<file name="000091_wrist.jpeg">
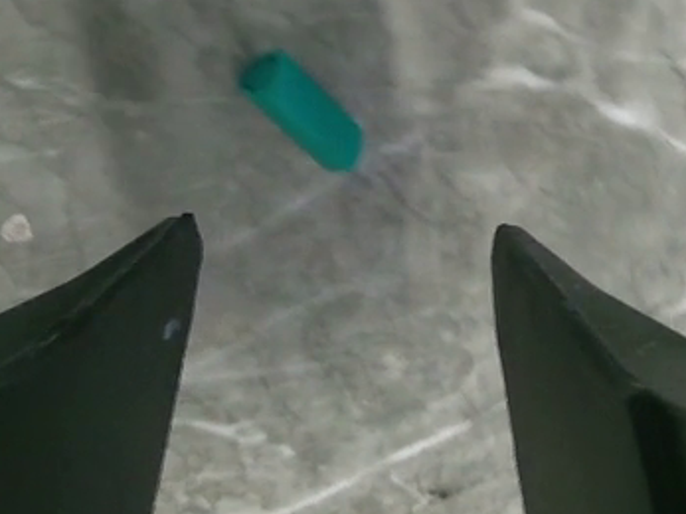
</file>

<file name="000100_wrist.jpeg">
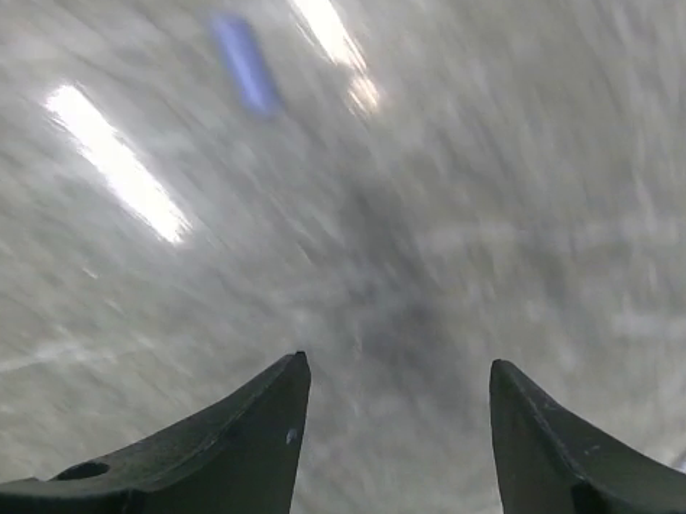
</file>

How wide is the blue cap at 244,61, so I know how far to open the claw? 1.2 centimetres.
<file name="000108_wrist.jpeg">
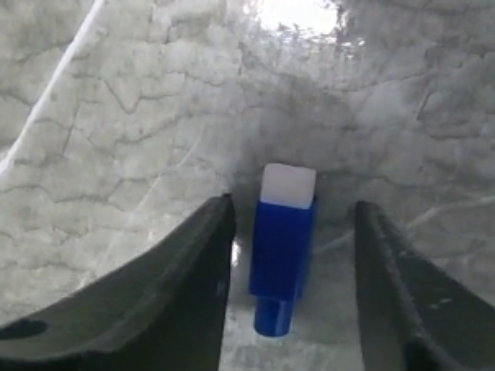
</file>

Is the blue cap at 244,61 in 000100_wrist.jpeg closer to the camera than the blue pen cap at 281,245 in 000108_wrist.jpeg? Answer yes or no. No.
